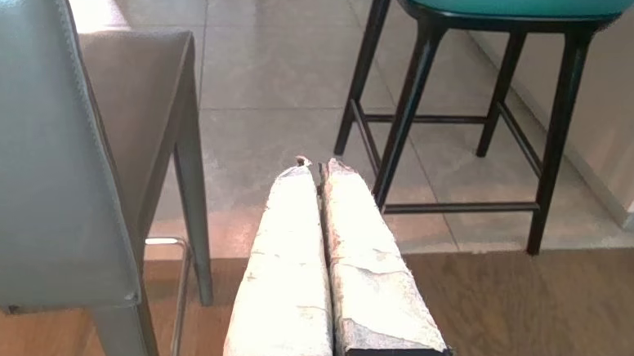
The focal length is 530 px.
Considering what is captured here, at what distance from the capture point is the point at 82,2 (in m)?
2.112

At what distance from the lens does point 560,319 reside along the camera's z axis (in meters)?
1.090

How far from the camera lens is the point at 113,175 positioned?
12.48 inches

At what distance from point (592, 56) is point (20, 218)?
1.353 meters

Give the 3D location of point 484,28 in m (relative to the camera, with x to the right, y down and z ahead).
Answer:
(0.259, -0.234, 0.872)

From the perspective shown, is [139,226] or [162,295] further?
[162,295]

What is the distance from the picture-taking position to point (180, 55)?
623mm

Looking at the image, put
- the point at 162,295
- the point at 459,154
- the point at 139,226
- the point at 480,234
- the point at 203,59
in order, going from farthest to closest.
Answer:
the point at 203,59 → the point at 459,154 → the point at 480,234 → the point at 162,295 → the point at 139,226

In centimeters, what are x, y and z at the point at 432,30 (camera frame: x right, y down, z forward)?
(18.7, -24.1, 90.7)

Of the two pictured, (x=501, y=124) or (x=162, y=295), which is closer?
(x=162, y=295)

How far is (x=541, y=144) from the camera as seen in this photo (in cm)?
156.1

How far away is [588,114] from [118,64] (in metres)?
1.153

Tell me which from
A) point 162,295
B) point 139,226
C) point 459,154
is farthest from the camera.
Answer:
point 459,154

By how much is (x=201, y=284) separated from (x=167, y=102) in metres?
0.525

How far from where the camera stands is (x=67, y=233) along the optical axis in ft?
1.092

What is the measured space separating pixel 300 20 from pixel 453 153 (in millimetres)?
927

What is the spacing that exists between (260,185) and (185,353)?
50.0 centimetres

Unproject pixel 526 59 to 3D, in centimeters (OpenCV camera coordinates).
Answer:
(61.0, -34.7, 163.6)

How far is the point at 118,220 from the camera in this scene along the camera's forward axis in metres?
0.340

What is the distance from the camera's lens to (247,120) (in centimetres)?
154.7

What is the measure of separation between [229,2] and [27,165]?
203.8 centimetres

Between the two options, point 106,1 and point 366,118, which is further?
point 106,1

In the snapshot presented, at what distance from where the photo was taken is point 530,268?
1190mm
